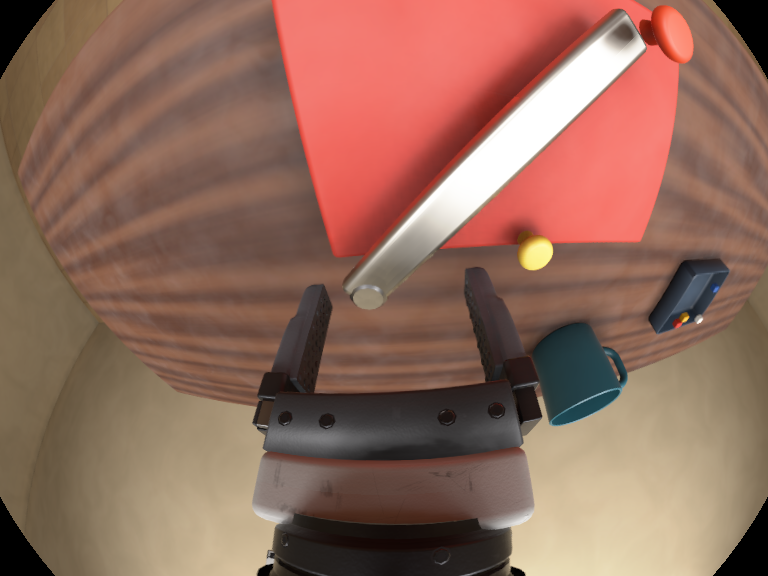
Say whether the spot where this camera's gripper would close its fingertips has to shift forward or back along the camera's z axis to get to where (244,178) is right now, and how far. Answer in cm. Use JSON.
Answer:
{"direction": "forward", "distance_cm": 1.8}

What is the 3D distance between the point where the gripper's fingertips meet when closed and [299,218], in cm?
8.9

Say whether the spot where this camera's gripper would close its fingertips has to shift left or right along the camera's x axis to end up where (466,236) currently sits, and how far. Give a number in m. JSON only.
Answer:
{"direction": "right", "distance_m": 0.030}

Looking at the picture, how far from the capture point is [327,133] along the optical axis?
79 millimetres

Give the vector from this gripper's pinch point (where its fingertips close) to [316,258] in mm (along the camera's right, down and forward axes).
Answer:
(-56, -22, 63)

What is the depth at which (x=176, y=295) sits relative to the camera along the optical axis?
0.748ft

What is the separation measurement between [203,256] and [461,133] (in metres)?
0.219

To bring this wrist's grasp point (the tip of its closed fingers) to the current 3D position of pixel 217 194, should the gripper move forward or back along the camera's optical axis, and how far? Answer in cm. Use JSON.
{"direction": "forward", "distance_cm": 2.4}

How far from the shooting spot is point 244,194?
156 millimetres

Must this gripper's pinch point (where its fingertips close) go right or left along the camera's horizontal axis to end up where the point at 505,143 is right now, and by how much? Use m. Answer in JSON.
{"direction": "right", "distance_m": 0.029}

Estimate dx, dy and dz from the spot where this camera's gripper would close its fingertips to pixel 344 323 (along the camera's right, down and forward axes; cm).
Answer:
(-4.3, 3.3, 11.4)

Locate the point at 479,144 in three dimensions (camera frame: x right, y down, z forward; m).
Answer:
(0.027, -0.040, 0.063)

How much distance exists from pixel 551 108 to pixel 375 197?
2.74 inches

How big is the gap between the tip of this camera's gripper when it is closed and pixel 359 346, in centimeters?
15.5

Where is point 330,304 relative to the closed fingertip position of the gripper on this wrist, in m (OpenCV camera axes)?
(-0.033, 0.008, 0.005)

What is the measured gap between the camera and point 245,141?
13.1cm

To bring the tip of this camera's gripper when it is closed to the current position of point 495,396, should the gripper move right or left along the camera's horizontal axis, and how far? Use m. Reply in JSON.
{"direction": "right", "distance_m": 0.024}

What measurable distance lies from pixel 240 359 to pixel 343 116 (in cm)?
33.0

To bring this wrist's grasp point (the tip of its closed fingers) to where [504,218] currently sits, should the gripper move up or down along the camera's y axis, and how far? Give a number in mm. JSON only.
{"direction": "up", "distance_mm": 29}

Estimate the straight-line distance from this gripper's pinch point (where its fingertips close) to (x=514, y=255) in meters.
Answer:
0.113
